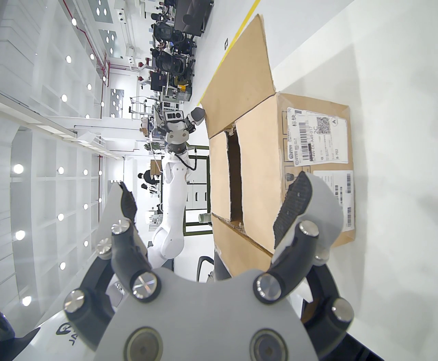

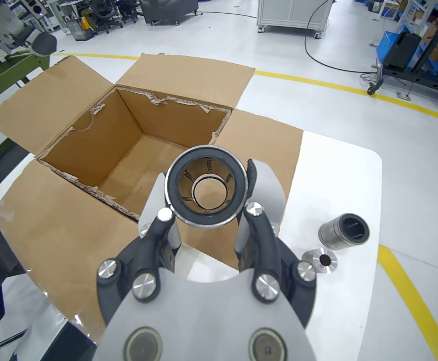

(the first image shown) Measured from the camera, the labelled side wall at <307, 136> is 235 mm away.
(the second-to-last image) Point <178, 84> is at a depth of 4276 mm.
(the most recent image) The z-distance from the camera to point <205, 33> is 2690 mm.
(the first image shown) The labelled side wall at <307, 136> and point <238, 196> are 205 mm apart.
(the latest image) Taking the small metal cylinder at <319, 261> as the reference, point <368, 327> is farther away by 353 mm.
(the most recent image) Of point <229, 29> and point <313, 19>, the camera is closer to point <313, 19>.
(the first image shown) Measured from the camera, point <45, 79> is 3626 mm away.
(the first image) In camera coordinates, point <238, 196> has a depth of 389 mm.
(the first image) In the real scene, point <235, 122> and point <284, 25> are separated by 1564 mm, point to point.
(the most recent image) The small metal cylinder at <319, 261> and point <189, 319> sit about 281 mm from each other.
